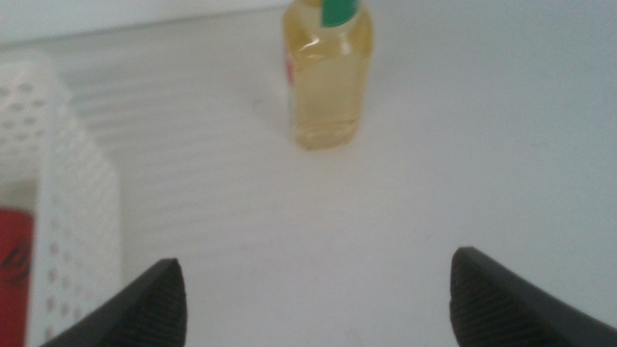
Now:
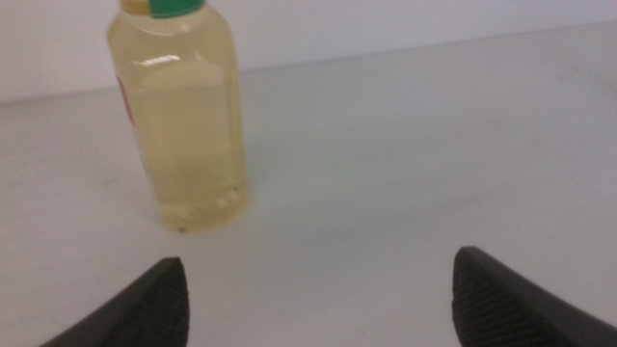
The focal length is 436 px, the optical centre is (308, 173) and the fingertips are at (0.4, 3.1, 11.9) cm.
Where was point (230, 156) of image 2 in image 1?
[352, 104]
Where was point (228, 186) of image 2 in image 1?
[346, 120]
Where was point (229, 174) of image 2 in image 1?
[348, 113]
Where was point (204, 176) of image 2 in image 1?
[330, 116]
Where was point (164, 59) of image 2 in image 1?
[324, 54]
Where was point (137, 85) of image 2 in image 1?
[301, 69]
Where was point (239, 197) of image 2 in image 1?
[352, 128]
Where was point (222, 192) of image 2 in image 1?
[340, 125]
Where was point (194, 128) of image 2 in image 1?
[332, 89]
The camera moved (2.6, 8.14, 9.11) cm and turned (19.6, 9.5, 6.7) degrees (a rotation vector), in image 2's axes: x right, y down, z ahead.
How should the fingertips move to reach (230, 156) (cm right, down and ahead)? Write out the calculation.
Same point in image 1: (352, 104)
Lens distortion: small
Without the rotation = (352, 104) rotated by (-19.6, -9.5, -6.7) degrees = (279, 254)
Parallax in y = 254 - 156 = 98 px
Pixels from centre = 254 - 173 = 81 px
Depth = (focal length * move down - pixels from centre * move ahead) / parallax = (436 * 8.14 - 81 * 9.11) / 98 = (3549.04 - 737.91) / 98 = 2811.13 / 98 = 28.7 cm
Right of the camera = (x - centre x) * depth / focal length = (230 - 308) * 28.7 / 436 = -5.1 cm
Down from the camera = (y - centre y) * depth / focal length = (156 - 173) * 28.7 / 436 = -1.1 cm
From the fingertips = (right, down, depth) - fingertips = (-5.1, -1.1, 28.7) - (0.4, 3.1, 11.9) = (-5.5, -4.2, 16.8) cm
Between the fingers? no
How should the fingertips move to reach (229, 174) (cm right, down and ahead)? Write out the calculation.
Same point in image 1: (348, 113)
Lens distortion: small
Without the rotation = (348, 113) rotated by (-19.6, -9.5, -6.7) degrees = (277, 264)
Parallax in y = 264 - 174 = 90 px
Pixels from centre = 264 - 173 = 91 px
Depth = (focal length * move down - pixels from centre * move ahead) / parallax = (436 * 8.14 - 91 * 9.11) / 90 = (3549.04 - 829.01) / 90 = 2720.03 / 90 = 30.2 cm
Right of the camera = (x - centre x) * depth / focal length = (229 - 308) * 30.2 / 436 = -5.5 cm
Down from the camera = (y - centre y) * depth / focal length = (174 - 173) * 30.2 / 436 = 0.1 cm
From the fingertips = (right, down, depth) - fingertips = (-5.5, 0.1, 30.2) - (0.4, 3.1, 11.9) = (-5.9, -3.0, 18.3) cm
Between the fingers? no
